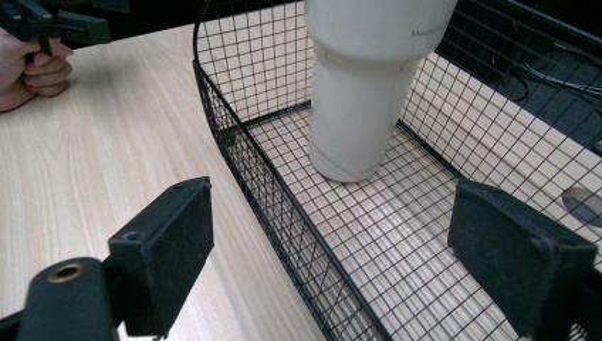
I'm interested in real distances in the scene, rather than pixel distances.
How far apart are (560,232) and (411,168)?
0.904ft

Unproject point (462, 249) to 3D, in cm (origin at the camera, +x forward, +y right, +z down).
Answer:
(9.3, 4.9, 2.4)

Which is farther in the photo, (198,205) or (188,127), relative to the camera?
(188,127)

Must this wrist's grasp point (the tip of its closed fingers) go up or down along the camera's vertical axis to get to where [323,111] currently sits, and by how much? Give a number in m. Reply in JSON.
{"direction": "up", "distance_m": 0.055}

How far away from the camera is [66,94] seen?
389 millimetres

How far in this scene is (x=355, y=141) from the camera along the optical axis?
0.861 feet

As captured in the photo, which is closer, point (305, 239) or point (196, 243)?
point (196, 243)

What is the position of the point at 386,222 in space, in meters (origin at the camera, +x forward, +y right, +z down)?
(0.290, 0.081, 0.049)

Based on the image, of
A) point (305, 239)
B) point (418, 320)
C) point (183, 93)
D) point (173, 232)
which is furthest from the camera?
point (183, 93)

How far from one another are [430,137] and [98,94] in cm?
41.8

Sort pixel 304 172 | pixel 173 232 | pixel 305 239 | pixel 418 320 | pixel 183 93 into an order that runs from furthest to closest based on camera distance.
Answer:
pixel 183 93 → pixel 304 172 → pixel 305 239 → pixel 418 320 → pixel 173 232

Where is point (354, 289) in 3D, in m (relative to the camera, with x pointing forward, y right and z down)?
(0.149, 0.026, 0.057)

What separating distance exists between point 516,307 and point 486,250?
15 millimetres

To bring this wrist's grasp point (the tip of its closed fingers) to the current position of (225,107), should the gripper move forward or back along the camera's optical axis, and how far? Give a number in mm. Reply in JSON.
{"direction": "forward", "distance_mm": 124}

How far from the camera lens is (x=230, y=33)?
1.681ft

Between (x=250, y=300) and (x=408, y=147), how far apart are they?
0.238 m

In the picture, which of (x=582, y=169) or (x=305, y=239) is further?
(x=582, y=169)

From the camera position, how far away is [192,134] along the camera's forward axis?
1.167 feet

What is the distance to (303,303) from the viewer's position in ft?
0.792

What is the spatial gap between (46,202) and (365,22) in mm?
321

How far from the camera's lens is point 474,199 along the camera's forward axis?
0.282 ft

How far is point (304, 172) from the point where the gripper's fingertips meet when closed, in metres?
0.212

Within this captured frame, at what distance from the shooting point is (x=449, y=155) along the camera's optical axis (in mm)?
350

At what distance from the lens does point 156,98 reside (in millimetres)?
392

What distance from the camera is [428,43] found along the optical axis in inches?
7.54

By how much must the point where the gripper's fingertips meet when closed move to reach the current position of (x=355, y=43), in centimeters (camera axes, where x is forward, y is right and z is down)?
(7.5, 2.5, -8.4)

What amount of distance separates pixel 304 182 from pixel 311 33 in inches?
5.97
